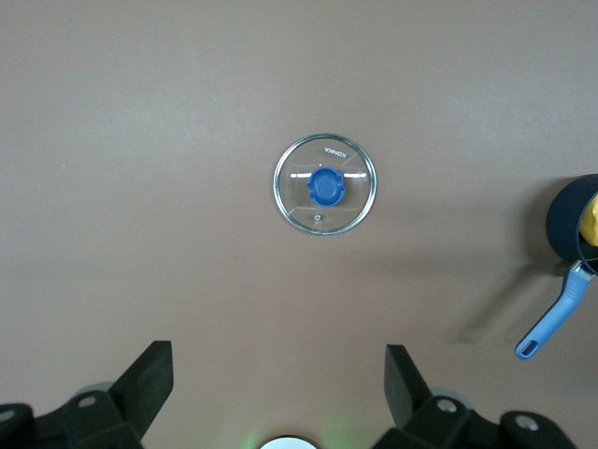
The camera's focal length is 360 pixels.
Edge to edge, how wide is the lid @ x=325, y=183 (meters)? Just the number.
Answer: 0.17
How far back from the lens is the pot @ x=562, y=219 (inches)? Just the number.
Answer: 23
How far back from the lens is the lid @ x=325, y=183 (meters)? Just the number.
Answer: 0.56
